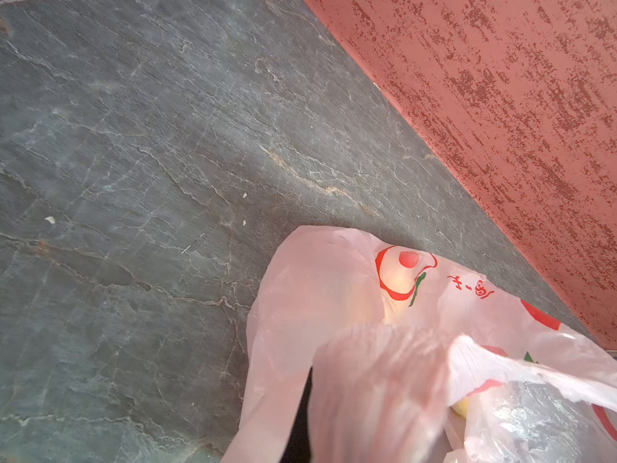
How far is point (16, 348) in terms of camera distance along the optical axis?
0.550 feet

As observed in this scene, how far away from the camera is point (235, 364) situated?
8.62 inches

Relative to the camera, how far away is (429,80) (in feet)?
1.518

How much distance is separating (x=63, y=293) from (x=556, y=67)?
0.625 meters

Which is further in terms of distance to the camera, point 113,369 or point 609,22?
point 609,22

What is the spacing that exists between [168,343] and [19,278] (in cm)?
9.8

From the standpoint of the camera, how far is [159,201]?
235mm

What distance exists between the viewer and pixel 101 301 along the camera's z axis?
19.4cm

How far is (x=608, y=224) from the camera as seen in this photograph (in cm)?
45.6

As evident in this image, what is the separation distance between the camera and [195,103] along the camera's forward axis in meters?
0.286

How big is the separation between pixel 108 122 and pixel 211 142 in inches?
3.30

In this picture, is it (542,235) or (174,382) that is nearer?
(174,382)

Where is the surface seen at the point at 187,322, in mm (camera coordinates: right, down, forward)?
(-95, 68, 214)

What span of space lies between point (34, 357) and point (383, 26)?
577 millimetres

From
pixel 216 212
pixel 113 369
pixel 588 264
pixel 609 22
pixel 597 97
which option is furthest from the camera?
pixel 588 264

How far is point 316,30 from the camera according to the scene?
1.491 ft

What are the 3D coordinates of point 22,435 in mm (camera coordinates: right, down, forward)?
(-160, 107, 158)

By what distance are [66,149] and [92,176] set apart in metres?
0.026

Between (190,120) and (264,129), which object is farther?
(264,129)

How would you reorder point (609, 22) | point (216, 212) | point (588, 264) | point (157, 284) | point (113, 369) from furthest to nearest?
point (588, 264) > point (609, 22) > point (216, 212) > point (157, 284) > point (113, 369)

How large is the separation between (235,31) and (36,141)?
26.0 cm

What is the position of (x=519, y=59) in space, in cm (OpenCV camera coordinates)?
(32.7, -24.9, 38.1)

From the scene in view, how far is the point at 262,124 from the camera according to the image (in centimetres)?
32.1
